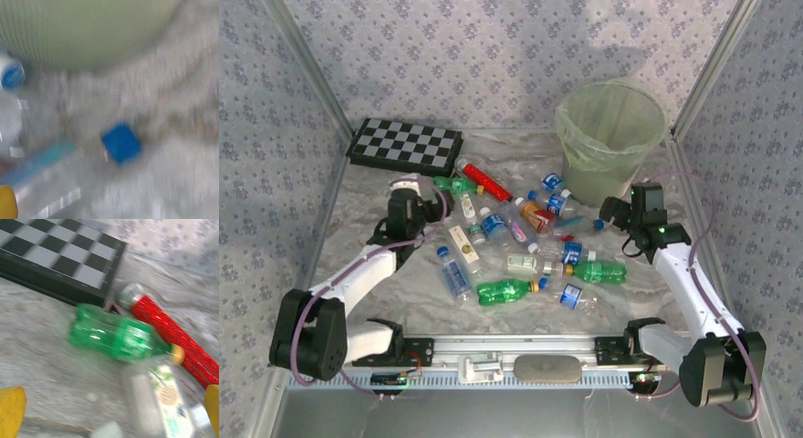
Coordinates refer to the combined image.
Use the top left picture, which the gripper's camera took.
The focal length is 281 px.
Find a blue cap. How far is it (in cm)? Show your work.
Position in the image: (121, 142)
Edge pixels: (111, 128), (131, 159)
Size in the image = √((131 - 111)² + (159 - 128)²) = 37 px
True size ≈ 2.9 cm
Depth = focal length · true size / size in the image = 281 · 2.9 / 37 = 22.0 cm
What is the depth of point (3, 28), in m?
0.169
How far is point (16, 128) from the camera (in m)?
0.250
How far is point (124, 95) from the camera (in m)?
0.264
